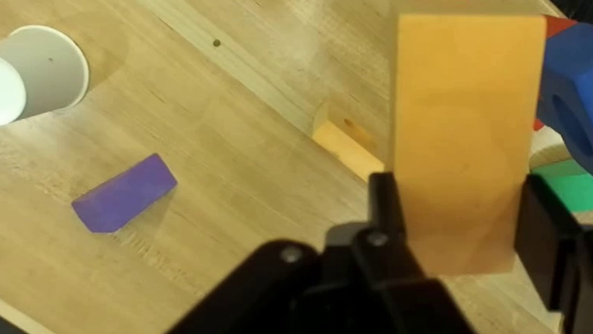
Operator: From end to end, how long is the purple block?
Robot: 3.7 inches
Operator: What does the purple block measure across?
Robot: 1.7 inches
Operator: The purple block at (111, 204) and the white cup at (18, 80): distance?
Robot: 5.7 inches
Operator: which one is more distant the white cup or the purple block
Robot: the purple block
